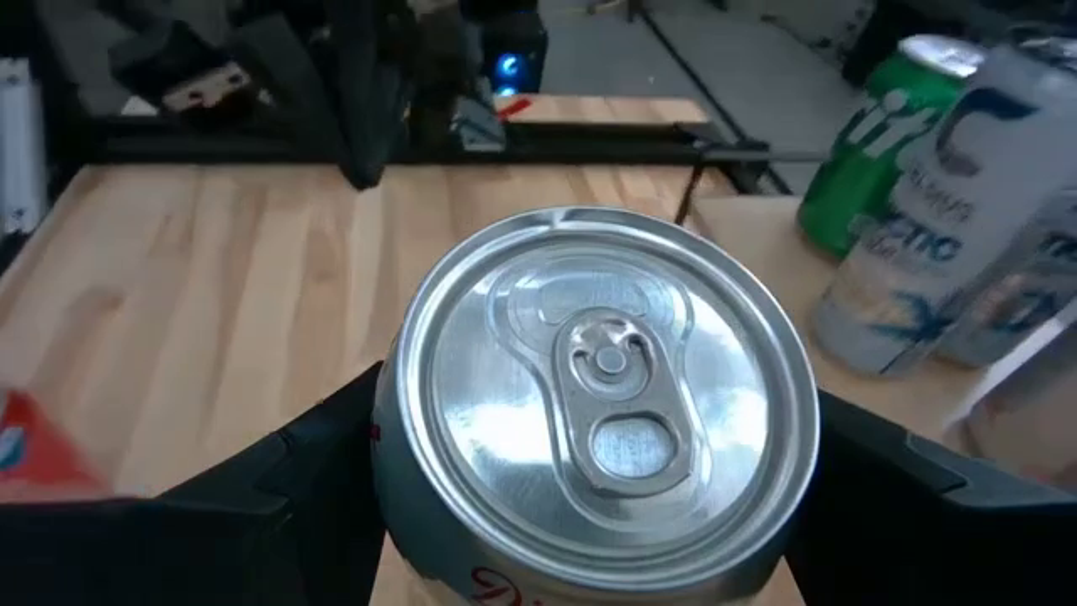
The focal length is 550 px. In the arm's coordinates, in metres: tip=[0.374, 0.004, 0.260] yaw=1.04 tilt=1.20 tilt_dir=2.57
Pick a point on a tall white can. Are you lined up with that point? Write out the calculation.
Tall white can: pixel (993, 160)
Going straight down, the gripper lands at: (588, 390)
Error right in the image: about 0.159 m
Error up in the image: about 0.112 m
Image right, in the arm's axes = (cos(yaw), sin(yaw)) = (cos(1.04), sin(1.04)) = (0.506, 0.862)
Image up, in the arm's axes = (-sin(yaw), cos(yaw)) = (-0.862, 0.506)
Move = error right * image right + error up * image up = 0.159 * (0.506, 0.862) + 0.112 * (-0.862, 0.506) = (-0.016, 0.194) m
New position = tip + move = (0.374, 0.004) + (-0.016, 0.194) = (0.358, 0.198) m
Distance to move = sqrt((-0.016)^2 + 0.194^2) = 0.195 m
Lined up (within 0.02 m)? 0.195 >= 0.02, so no
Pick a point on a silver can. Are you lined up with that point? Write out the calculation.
Silver can: pixel (596, 411)
Going straight down, the gripper lands at: (588, 390)
Error right in the image: about -0.004 m
Error up in the image: about -0.024 m
Image right, in the arm's axes = (cos(yaw), sin(yaw)) = (cos(1.04), sin(1.04)) = (0.506, 0.862)
Image up, in the arm's axes = (-sin(yaw), cos(yaw)) = (-0.862, 0.506)
Move = error right * image right + error up * image up = -0.004 * (0.506, 0.862) + (-0.024) * (-0.862, 0.506) = (0.019, -0.016) m
New position = tip + move = (0.374, 0.004) + (0.019, -0.016) = (0.393, -0.012) m
Distance to move = sqrt(0.019^2 + (-0.016)^2) = 0.025 m
Lined up (within 0.02 m)? 0.025 >= 0.02, so no
